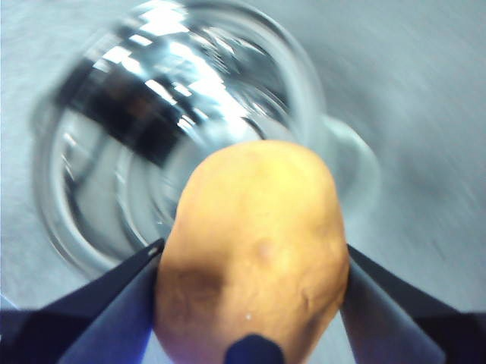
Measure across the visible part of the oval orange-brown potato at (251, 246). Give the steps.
Actual span ≈ 5.6 cm
Opposite edges: (251, 142), (251, 333)
Span in the image = 333 − 142 = 191 px
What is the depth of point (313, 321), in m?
0.088
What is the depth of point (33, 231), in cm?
43.7
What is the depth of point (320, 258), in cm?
9.0
